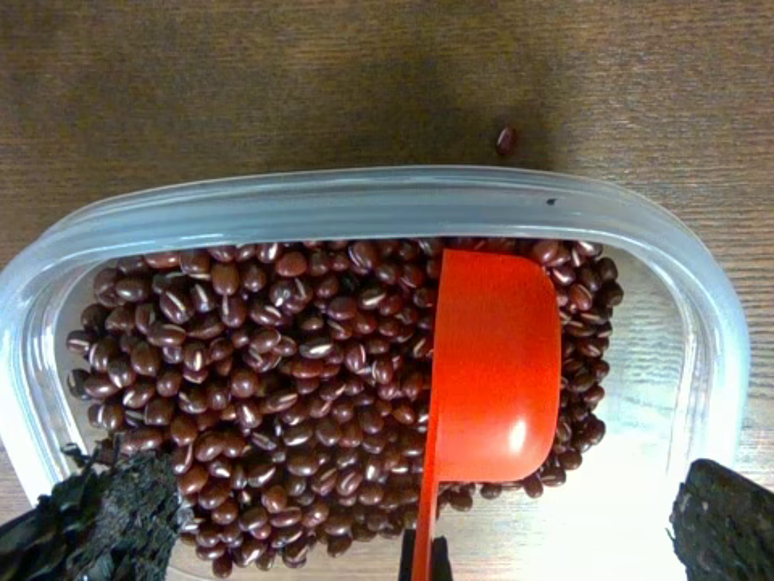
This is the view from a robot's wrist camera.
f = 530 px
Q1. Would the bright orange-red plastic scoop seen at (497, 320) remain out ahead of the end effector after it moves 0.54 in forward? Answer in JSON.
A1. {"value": true}

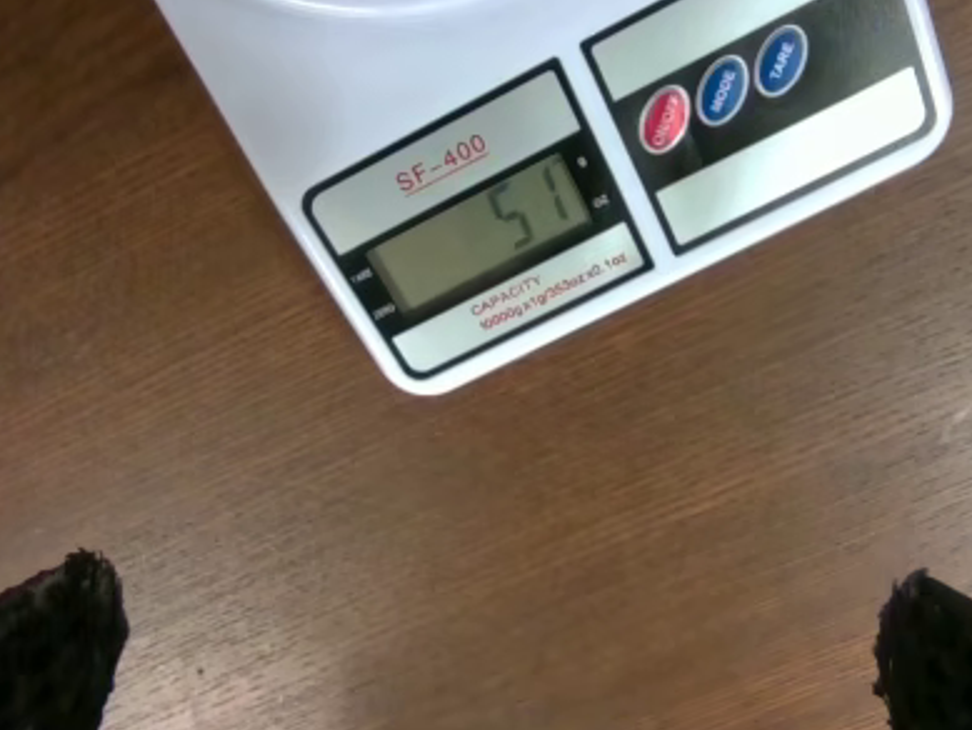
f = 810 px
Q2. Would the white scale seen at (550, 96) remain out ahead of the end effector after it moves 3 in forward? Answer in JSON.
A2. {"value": true}

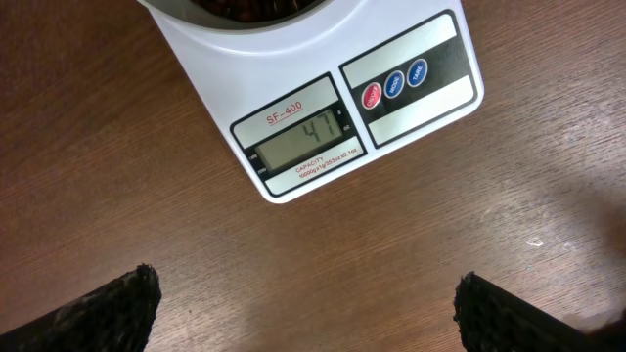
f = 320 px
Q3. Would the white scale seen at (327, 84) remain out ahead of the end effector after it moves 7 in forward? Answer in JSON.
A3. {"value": false}

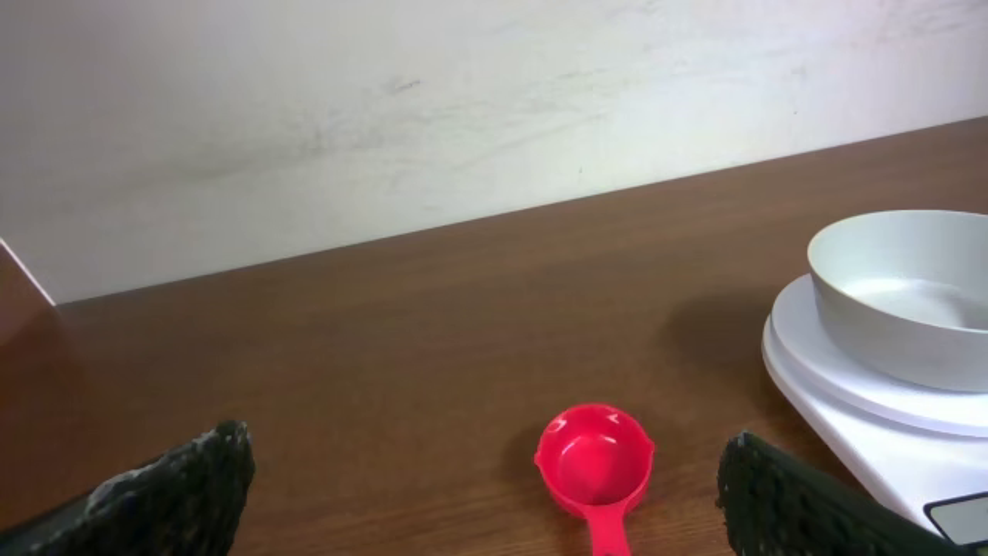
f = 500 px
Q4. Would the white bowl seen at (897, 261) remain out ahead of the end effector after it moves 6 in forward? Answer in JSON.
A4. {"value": true}

